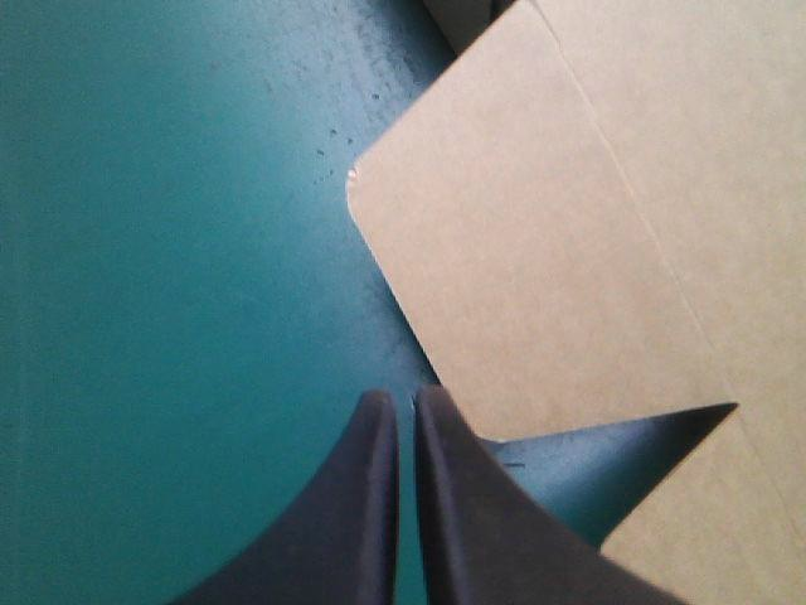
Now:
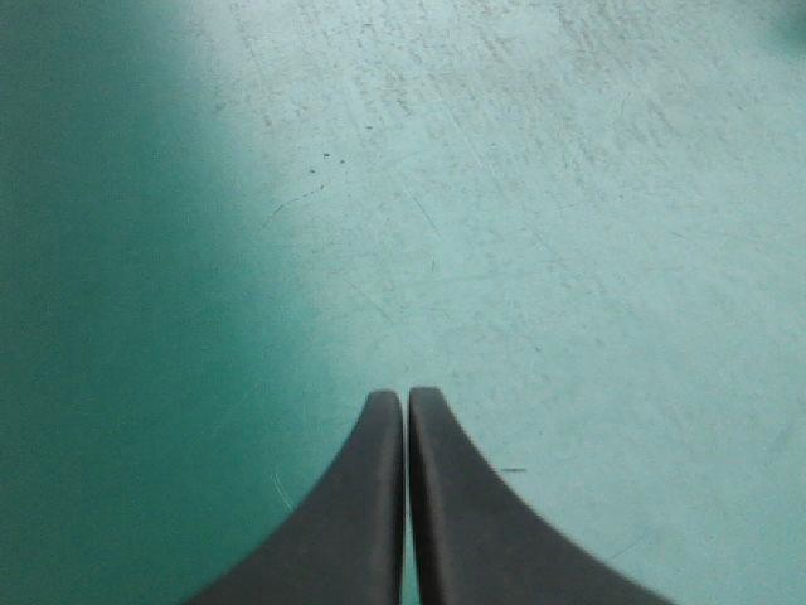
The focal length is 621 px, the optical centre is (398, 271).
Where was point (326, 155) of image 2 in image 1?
[333, 132]
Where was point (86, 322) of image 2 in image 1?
[118, 319]
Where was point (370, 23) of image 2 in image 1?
out of view
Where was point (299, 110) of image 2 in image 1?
[300, 72]
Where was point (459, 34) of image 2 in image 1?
out of view
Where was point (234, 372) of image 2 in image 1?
[266, 372]
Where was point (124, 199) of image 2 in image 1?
[129, 182]
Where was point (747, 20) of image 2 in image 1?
out of view
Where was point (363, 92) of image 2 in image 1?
[367, 49]
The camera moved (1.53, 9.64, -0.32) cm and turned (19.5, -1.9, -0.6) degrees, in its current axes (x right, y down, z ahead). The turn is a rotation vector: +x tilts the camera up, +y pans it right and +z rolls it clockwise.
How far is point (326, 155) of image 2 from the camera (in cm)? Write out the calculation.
Same point in image 1: (333, 132)
Lens distortion: small
With the camera's turn undone = (333, 132) rotated by (-19.5, 1.9, 0.6) degrees = (355, 346)
Parallax in y = 346 − 155 = 191 px
Pixels from centre = 346 − 271 = 75 px
Depth = (focal length × move down − pixels from centre × move ahead) / parallax = (621 × 9.64 − 75 × (-0.32)) / 191 = (5986.44 − (-24)) / 191 = 6010.44 / 191 = 31.5 cm
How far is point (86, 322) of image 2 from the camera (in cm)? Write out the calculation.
Same point in image 1: (118, 319)
Lens distortion: small
With the camera's turn undone = (118, 319) rotated by (-19.5, 1.9, 0.6) degrees = (117, 541)
Parallax in y = 541 − 322 = 219 px
Pixels from centre = 541 − 271 = 270 px
Depth = (focal length × move down − pixels from centre × move ahead) / parallax = (621 × 9.64 − 270 × (-0.32)) / 219 = (5986.44 − (-86.4)) / 219 = 6072.84 / 219 = 27.7 cm
